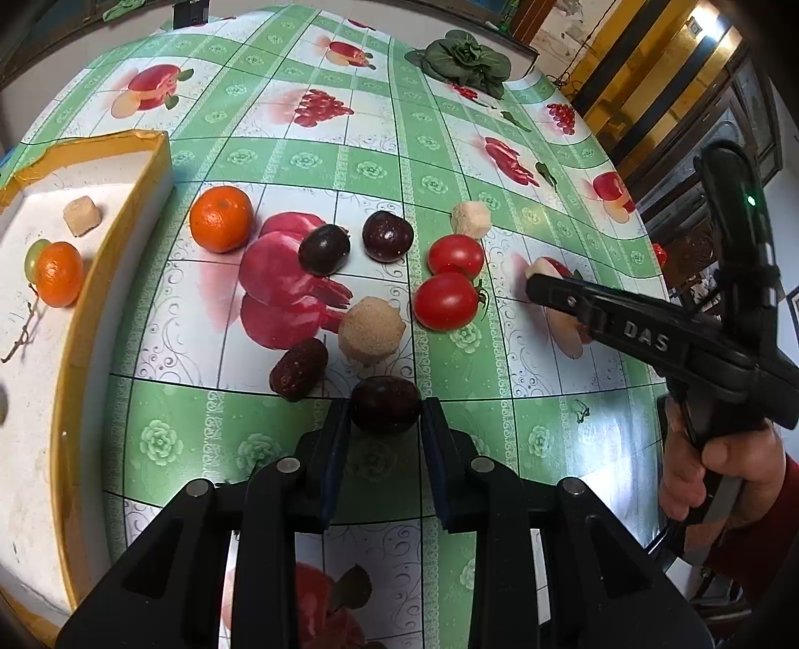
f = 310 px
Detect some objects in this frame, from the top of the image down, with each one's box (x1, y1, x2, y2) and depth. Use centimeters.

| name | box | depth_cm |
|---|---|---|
| beige cube | [450, 201, 492, 239] | 18.7 |
| red cherry tomato | [427, 234, 485, 280] | 16.5 |
| red cherry tomato | [413, 272, 485, 331] | 14.9 |
| brown dried date | [270, 338, 328, 402] | 11.9 |

